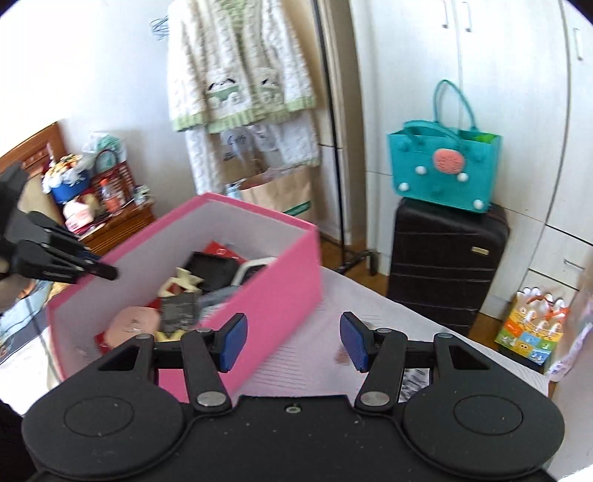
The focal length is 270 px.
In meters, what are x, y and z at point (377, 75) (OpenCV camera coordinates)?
(0.288, -0.613, 0.745)

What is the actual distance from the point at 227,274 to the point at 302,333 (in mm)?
128

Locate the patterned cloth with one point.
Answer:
[334, 334]

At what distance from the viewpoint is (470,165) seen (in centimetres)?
57.4

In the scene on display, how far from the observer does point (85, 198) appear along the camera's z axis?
3.319 feet

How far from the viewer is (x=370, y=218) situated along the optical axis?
114.1 centimetres

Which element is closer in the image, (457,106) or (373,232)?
(457,106)

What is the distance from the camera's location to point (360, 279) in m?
1.30

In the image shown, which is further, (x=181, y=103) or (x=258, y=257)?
(x=181, y=103)

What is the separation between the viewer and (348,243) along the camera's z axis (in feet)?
4.79

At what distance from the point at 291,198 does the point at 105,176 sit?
93.6 centimetres

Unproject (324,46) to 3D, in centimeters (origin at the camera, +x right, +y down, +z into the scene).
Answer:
(9.1, -58.4, 59.5)

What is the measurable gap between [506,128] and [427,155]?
30.0 cm

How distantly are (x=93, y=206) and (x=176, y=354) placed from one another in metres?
1.31

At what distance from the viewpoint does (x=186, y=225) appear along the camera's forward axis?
1.269 feet

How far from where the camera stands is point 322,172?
1.31 m

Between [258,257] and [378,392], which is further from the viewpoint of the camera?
[258,257]

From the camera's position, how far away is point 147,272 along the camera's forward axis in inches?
14.04
